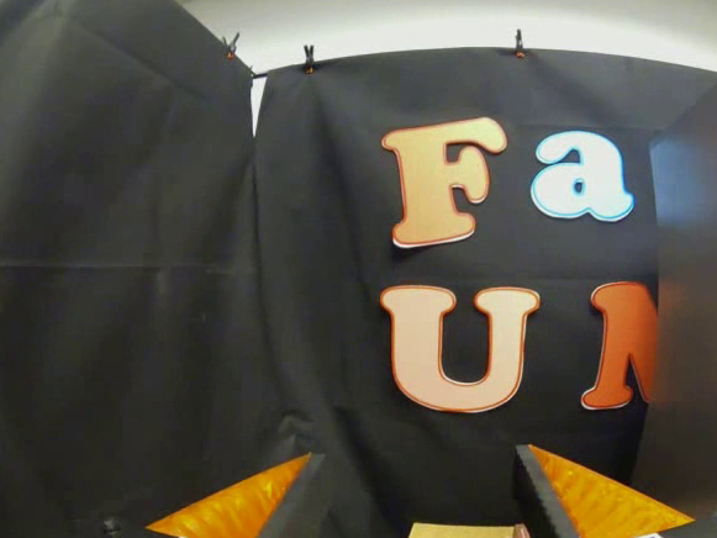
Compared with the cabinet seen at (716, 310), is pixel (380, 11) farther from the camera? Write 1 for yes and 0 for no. 1
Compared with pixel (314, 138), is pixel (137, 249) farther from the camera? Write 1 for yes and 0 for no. 0
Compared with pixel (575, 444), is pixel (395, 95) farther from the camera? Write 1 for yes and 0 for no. 1
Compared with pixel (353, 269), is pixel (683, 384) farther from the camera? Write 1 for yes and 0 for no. 0
